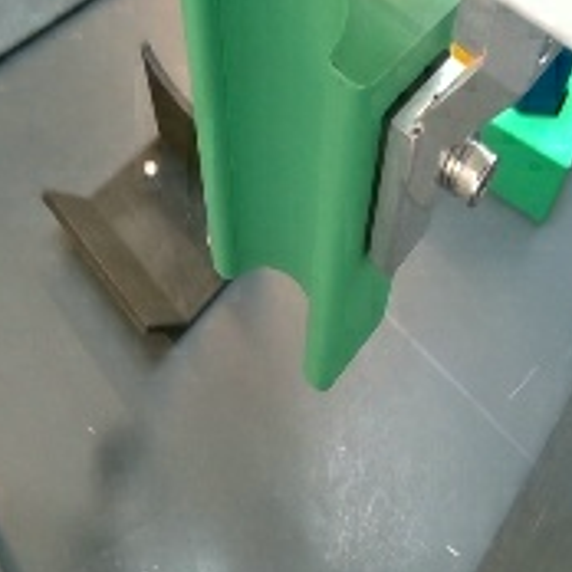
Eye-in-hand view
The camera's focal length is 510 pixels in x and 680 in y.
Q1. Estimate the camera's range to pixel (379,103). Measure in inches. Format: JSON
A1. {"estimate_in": 4.1}

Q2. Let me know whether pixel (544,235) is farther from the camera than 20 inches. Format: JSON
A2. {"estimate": false}

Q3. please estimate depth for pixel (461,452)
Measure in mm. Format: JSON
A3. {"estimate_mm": 320}

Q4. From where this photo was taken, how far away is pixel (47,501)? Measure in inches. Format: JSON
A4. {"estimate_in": 12.2}

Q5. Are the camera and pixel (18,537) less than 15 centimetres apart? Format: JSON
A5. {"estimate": false}

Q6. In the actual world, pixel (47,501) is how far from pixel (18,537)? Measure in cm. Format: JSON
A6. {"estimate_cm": 2.0}

